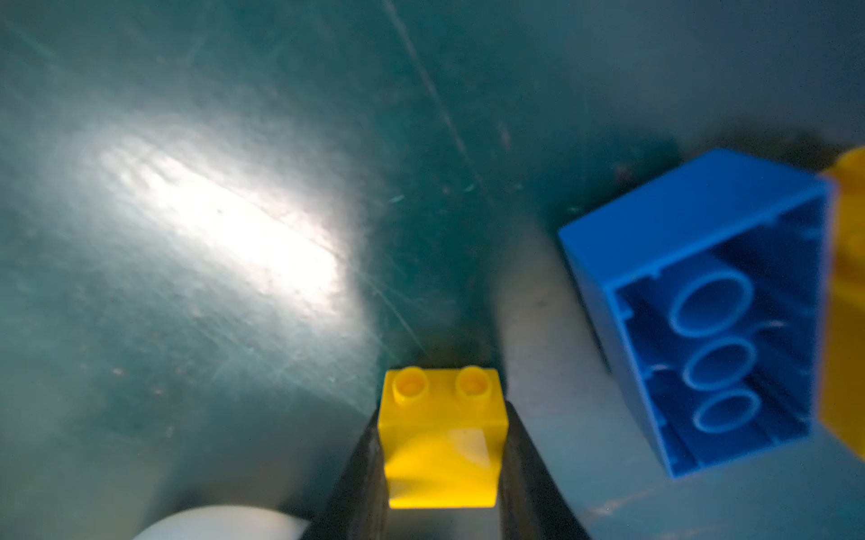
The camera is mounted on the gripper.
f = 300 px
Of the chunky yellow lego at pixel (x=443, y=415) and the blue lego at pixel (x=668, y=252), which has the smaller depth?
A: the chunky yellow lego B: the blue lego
B: the blue lego
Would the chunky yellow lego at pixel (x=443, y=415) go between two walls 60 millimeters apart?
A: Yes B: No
A: Yes
